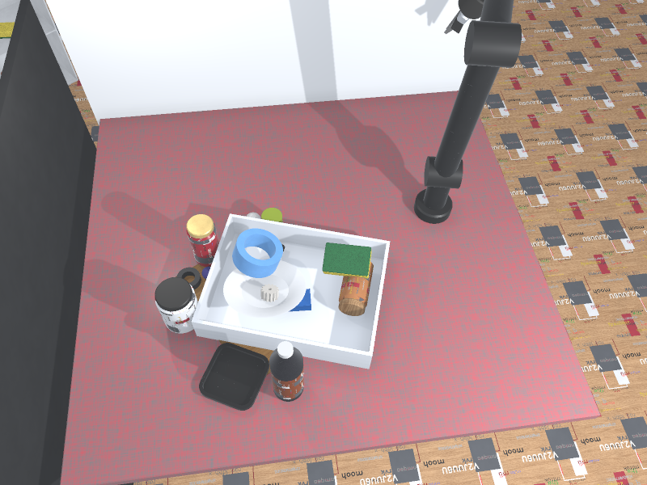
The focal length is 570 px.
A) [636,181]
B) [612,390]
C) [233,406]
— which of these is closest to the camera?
[233,406]

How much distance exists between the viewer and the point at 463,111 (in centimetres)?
113.8

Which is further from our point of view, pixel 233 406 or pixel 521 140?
pixel 521 140

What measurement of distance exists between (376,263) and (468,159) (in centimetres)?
45.3

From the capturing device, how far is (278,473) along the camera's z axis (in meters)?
1.857

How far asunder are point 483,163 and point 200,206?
2.616 ft

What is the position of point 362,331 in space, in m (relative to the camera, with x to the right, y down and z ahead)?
(0.091, 0.207, 1.316)

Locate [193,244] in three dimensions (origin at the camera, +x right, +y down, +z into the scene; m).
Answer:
(-0.302, 0.005, 1.323)

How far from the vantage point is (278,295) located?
1.309m

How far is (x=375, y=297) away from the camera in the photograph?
136.7cm

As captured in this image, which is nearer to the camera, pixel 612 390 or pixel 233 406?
pixel 233 406

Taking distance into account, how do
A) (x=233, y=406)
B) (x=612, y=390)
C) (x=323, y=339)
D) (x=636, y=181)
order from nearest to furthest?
(x=233, y=406) < (x=323, y=339) < (x=612, y=390) < (x=636, y=181)

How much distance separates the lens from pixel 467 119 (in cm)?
115.5

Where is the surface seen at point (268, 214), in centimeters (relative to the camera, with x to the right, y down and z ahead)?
(-13.7, -7.0, 142.6)

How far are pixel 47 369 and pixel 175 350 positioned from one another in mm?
279

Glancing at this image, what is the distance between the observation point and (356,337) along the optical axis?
1308 mm

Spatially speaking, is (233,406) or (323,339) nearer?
(233,406)

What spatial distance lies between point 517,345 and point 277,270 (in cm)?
58.4

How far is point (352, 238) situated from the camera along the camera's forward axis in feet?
4.516

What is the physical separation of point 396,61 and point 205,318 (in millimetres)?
918

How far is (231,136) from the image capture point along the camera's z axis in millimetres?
1652

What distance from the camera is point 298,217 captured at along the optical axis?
149.7cm

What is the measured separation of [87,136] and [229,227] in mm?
652
